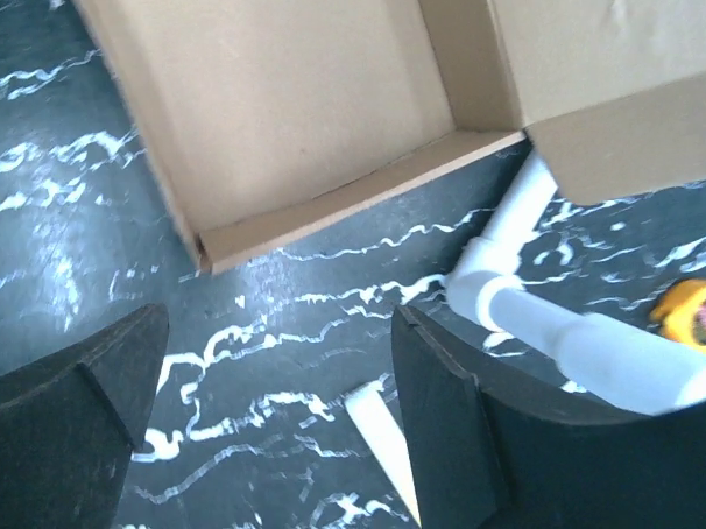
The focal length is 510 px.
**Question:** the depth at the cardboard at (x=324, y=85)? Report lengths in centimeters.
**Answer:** 29.6 cm

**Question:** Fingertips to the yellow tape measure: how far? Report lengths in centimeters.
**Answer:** 38.6 cm

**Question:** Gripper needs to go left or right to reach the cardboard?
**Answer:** right

